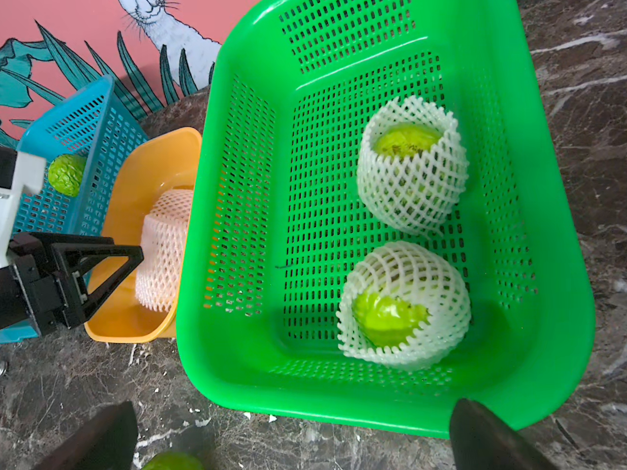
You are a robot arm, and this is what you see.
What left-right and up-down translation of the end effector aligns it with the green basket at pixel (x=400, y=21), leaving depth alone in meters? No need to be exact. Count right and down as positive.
0.11, -0.12

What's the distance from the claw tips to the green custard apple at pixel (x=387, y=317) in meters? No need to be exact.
0.12

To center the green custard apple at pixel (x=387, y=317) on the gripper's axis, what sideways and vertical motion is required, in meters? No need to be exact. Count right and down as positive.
0.06, 0.04

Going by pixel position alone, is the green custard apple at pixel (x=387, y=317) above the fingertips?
yes

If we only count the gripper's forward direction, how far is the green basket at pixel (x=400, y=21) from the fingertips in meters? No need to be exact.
0.33

